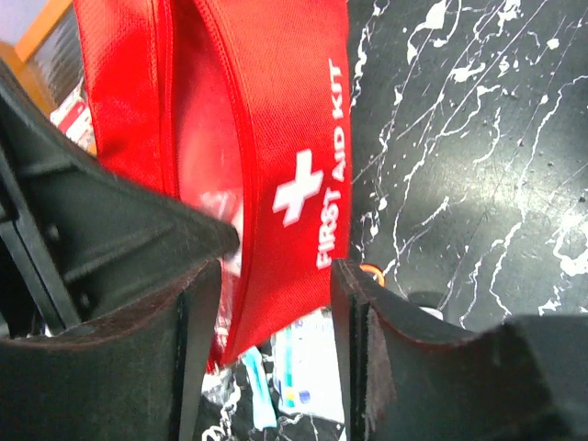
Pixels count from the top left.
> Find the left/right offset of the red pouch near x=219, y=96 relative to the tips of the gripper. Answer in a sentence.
Compared with the fingertips, the red pouch near x=219, y=96 sits off to the side by 0.022 m to the left.
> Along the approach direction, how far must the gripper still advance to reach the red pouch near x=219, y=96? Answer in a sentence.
The axial distance from the jaws to the red pouch near x=219, y=96 is 0.052 m.
